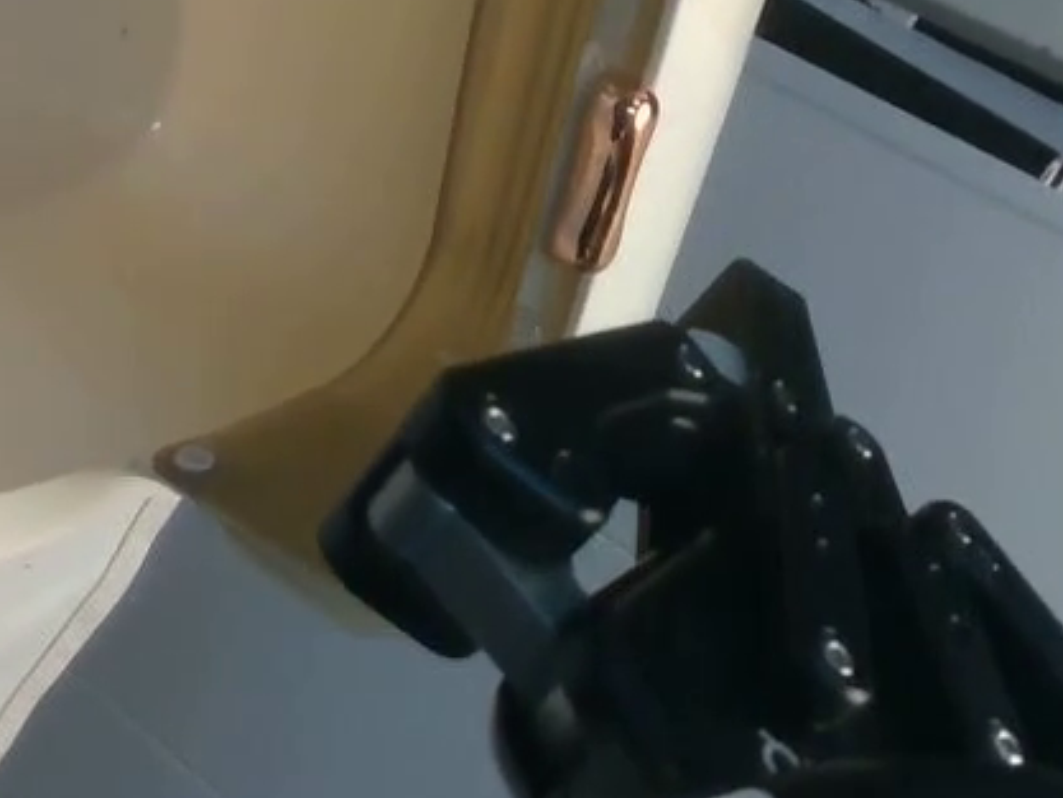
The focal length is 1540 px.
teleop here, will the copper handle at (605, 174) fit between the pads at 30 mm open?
Yep
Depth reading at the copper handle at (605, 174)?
330 mm
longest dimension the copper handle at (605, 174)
41 mm
